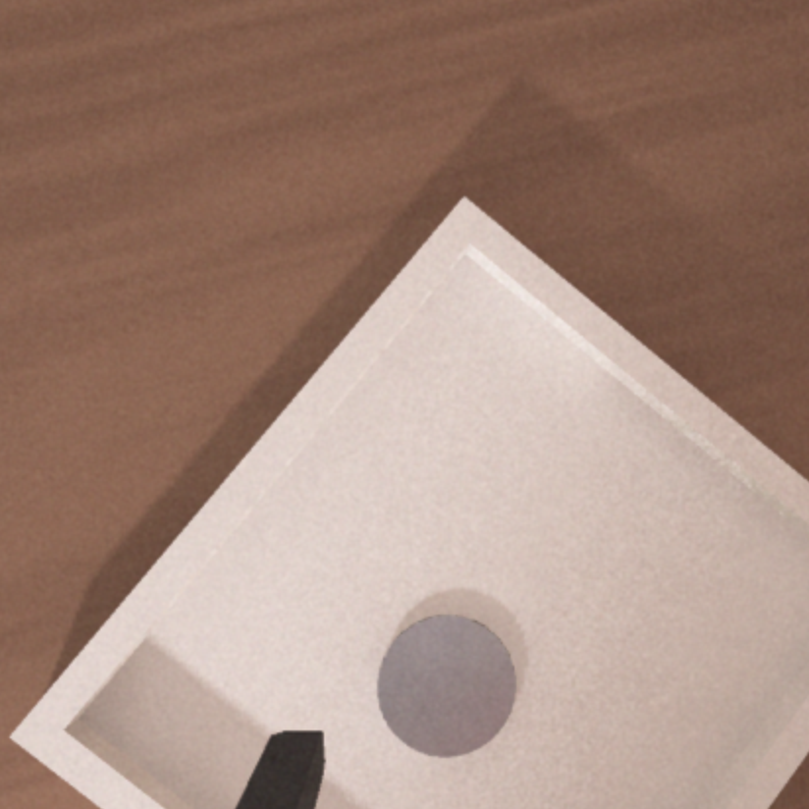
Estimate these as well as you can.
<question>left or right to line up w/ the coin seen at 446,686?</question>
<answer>left</answer>
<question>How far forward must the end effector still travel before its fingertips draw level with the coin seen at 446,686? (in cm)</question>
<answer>4.9</answer>
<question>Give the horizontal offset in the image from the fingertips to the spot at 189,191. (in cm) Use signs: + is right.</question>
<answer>-6.6</answer>
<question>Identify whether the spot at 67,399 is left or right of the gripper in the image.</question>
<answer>left</answer>
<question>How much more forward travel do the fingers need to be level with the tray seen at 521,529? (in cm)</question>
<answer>6.2</answer>
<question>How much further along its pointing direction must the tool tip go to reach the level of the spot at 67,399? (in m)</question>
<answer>0.064</answer>
